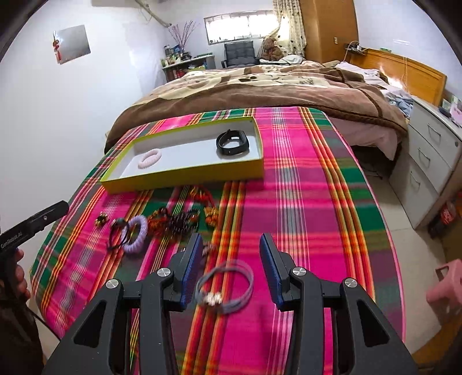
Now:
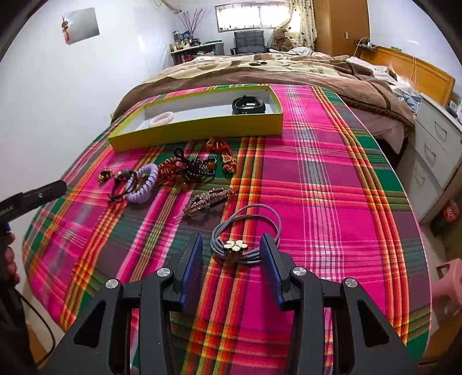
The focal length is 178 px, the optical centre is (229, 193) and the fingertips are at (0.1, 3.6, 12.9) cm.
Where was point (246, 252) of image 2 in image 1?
[224, 303]
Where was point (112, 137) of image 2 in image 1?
[103, 181]
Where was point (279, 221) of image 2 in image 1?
[252, 277]
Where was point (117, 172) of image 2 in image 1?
[112, 218]
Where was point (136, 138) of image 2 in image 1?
[126, 183]
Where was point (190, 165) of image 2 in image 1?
[175, 220]
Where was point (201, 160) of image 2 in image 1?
[186, 213]
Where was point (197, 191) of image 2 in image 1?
[183, 244]
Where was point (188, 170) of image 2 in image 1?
[174, 225]
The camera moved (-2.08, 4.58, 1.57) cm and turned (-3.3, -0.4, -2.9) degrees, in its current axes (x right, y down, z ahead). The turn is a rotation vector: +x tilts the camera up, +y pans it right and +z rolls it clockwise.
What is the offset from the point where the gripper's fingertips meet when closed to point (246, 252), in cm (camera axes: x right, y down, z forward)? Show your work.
Match in image 1: (224, 303)
Lens distortion: too large to triangulate
Depth ≈ 12.6 cm
Right of the camera = (x - centre x) · depth / focal length = (246 - 229) · 12.6 / 178 = 1.2 cm
Down from the camera = (y - centre y) · depth / focal length = (252 - 193) · 12.6 / 178 = 4.2 cm
From the fingertips = (right, down, depth) - fingertips = (1.2, 4.2, 12.6) - (0.1, 3.6, 12.9) = (1.1, 0.6, -0.3) cm
Between the fingers? yes
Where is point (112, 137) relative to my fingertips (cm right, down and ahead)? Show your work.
Match in image 1: (103, 181)
Lens distortion: too large to triangulate
Depth ≈ 23.6 cm
Right of the camera ≈ -19.3 cm
Down from the camera ≈ -9.3 cm
From the fingertips = (right, down, depth) - fingertips = (-19.3, -9.3, 23.6) - (0.1, 3.6, 12.9) = (-19.4, -12.9, 10.7) cm
Between the fingers? no
